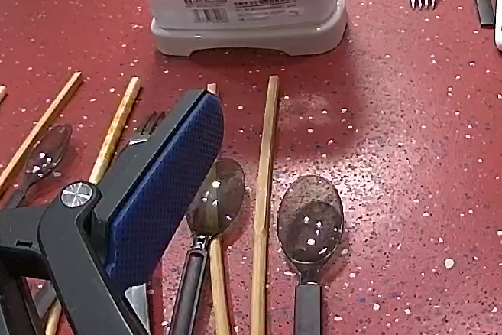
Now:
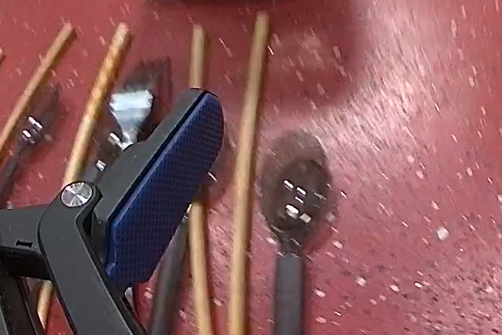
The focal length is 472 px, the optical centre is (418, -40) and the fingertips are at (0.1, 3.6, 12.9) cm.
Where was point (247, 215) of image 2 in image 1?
[264, 251]
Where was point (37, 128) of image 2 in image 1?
[46, 163]
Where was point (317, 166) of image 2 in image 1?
[330, 206]
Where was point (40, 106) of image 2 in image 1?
[49, 145]
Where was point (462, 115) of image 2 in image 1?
[461, 164]
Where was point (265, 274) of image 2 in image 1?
[284, 303]
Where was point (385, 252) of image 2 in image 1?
[397, 280]
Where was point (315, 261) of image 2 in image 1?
[331, 290]
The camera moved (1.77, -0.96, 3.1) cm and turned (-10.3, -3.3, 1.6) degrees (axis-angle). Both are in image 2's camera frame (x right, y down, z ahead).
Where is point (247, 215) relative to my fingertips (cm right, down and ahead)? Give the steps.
Same point in image 1: (264, 251)
Lens distortion: too large to triangulate
Depth by eye: about 17.4 cm
Right of the camera: about -7.5 cm
Down from the camera: about 11.1 cm
From the fingertips = (right, down, depth) - fingertips = (-7.5, 11.1, 17.4) - (0.1, 3.6, 12.9) = (-7.6, 7.5, 4.5) cm
Is that point where the fingertips would close? no
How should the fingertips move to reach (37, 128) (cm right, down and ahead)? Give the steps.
Same point in image 1: (46, 163)
Lens distortion: too large to triangulate
Depth by eye: about 19.9 cm
Right of the camera: about -22.9 cm
Down from the camera: about 10.0 cm
From the fingertips = (right, down, depth) - fingertips = (-22.9, 10.0, 19.9) - (0.1, 3.6, 12.9) = (-23.0, 6.4, 7.0) cm
Is that point where the fingertips would close? no
